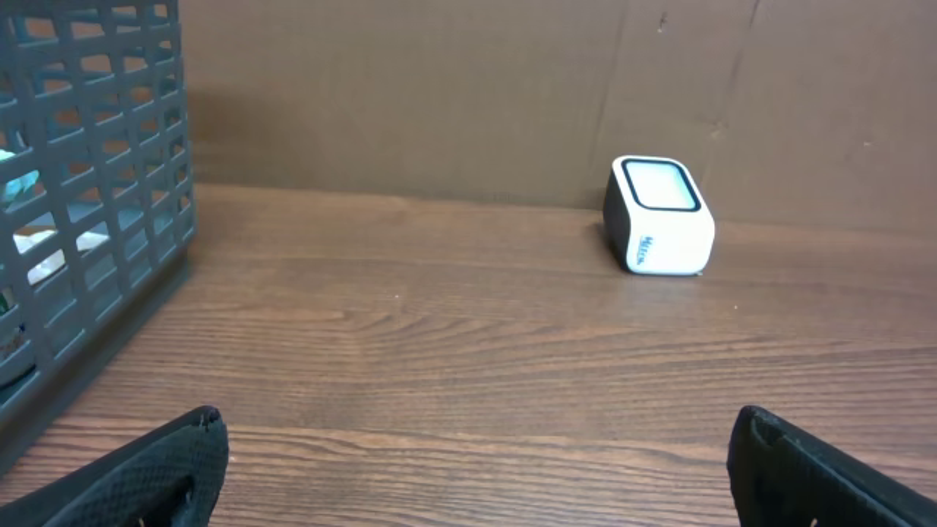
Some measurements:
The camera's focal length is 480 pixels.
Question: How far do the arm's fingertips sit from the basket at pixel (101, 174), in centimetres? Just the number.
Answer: 29.5

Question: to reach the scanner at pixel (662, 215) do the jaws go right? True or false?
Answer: true

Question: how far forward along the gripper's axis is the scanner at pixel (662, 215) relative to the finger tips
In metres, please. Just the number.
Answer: 0.372

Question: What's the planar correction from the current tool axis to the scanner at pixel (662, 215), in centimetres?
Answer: right 19.0 / down 9.1

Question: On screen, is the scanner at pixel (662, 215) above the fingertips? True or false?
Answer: true

